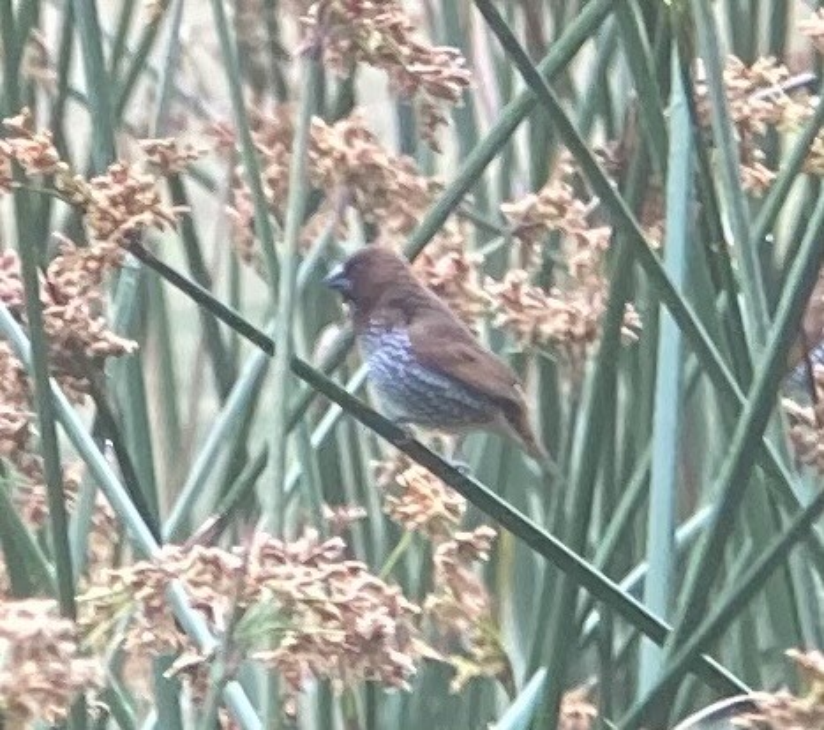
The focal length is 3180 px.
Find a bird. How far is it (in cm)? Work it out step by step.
Position in the image: (427, 355)
Edge pixels: (341, 263), (544, 466)
Size in the image = √((544 - 341)² + (466 - 263)²) = 287 px
Actual size ≈ 12.2 cm
Depth = focal length · actual size / size in the image = 3180 · 12.2 / 287 = 135.2 cm
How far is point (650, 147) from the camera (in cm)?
113.9
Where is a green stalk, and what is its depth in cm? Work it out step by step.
Position in the image: (666, 387)
Edge pixels: (644, 688), (676, 48)
Size in the image = √((676 - 644)² + (688 - 48)²) = 641 px
Actual size ≈ 22.1 cm
Depth = focal length · actual size / size in the image = 3180 · 22.1 / 641 = 109.6 cm
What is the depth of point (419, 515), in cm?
114.9
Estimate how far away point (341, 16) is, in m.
1.065
